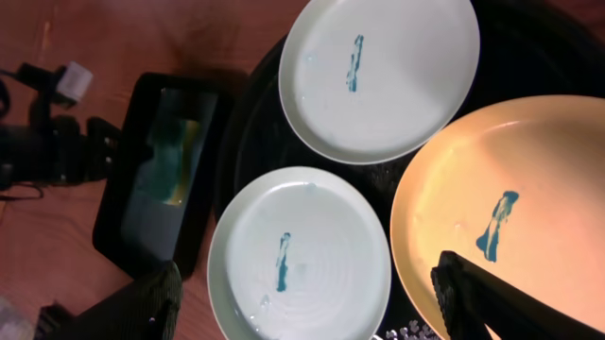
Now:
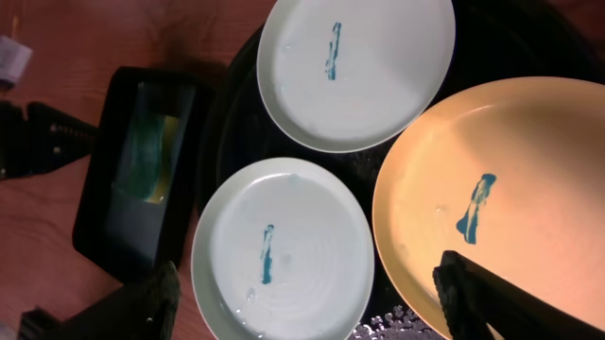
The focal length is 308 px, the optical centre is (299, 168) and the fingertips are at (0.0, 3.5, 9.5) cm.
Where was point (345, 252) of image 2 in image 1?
[361, 263]
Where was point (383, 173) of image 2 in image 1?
[402, 185]
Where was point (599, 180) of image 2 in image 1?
out of view
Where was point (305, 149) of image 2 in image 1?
[324, 159]
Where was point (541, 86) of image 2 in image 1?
[570, 104]
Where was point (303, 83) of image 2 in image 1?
[324, 94]
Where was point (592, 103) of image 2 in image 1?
out of view
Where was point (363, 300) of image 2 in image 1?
[379, 313]
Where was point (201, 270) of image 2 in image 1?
[217, 275]
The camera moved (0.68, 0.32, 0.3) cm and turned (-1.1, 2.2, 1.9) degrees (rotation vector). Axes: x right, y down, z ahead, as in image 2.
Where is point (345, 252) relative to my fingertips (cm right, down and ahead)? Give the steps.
Same point in image 1: (361, 263)
Lens distortion: small
Corrected for the turn = (361, 263) rotated by (1.1, -2.2, -1.9) degrees = (351, 254)
Parallax in x = 351 − 345 = 6 px, too small to triangulate
Depth by eye ≈ 27.4 cm
Right of the camera = (x − centre x) × depth ÷ focal length = (345 − 299) × 27.4 ÷ 308 = 4.1 cm
Down from the camera = (y − centre y) × depth ÷ focal length = (252 − 168) × 27.4 ÷ 308 = 7.5 cm
Offset = (right, down, depth) − fingertips = (4.1, 7.5, 27.4) − (0.0, 3.5, 9.5) = (4.1, 4.0, 17.9) cm
Between the fingers? no
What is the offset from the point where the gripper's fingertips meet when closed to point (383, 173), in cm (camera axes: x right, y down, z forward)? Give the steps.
Same point in image 1: (402, 185)
Lens distortion: small
Corrected for the turn = (402, 185) rotated by (1.1, -2.2, -1.9) degrees = (389, 176)
Parallax in x = 389 − 383 = 6 px, too small to triangulate
Depth by eye ≈ 25.1 cm
Right of the camera = (x − centre x) × depth ÷ focal length = (383 − 299) × 25.1 ÷ 308 = 6.8 cm
Down from the camera = (y − centre y) × depth ÷ focal length = (173 − 168) × 25.1 ÷ 308 = 0.4 cm
Offset = (right, down, depth) − fingertips = (6.8, 0.4, 25.1) − (0.0, 3.5, 9.5) = (6.8, -3.1, 15.6) cm
Between the fingers? no
